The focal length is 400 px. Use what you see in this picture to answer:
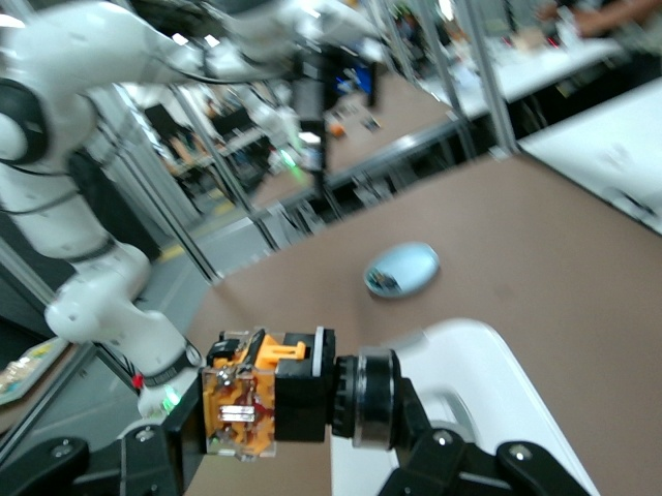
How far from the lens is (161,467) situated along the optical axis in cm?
9.7

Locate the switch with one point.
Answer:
(271, 397)

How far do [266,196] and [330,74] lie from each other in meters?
1.693

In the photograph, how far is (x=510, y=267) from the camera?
33.13 inches

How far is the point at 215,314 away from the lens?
129.9 centimetres

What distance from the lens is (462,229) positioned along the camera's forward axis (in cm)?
104.6

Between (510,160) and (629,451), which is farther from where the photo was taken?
(510,160)

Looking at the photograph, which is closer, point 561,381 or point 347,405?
point 347,405

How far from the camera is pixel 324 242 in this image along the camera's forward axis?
54.68 inches

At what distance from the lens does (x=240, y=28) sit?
0.505 meters

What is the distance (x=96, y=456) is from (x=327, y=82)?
1.691 ft

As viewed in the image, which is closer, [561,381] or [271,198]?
[561,381]

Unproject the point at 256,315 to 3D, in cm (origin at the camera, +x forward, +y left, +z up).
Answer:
(116.6, 22.6, -19.3)

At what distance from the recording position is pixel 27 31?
0.551 meters

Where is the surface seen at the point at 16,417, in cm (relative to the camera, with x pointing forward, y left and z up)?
(129.4, 103.4, -54.9)

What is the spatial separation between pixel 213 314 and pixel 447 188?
2.826 feet

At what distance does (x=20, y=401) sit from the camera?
4.518ft

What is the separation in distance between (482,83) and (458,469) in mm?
1420
